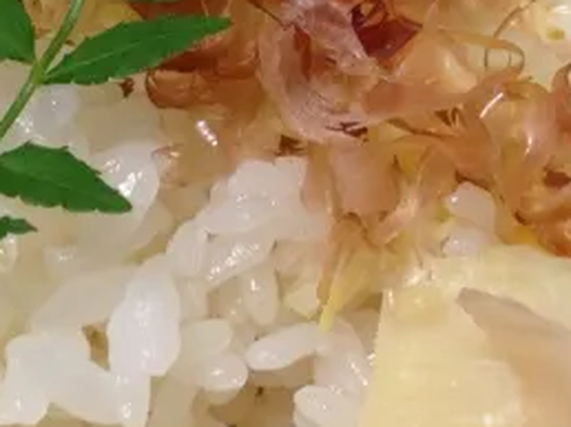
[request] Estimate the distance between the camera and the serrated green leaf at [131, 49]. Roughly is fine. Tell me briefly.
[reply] 18 cm or so.
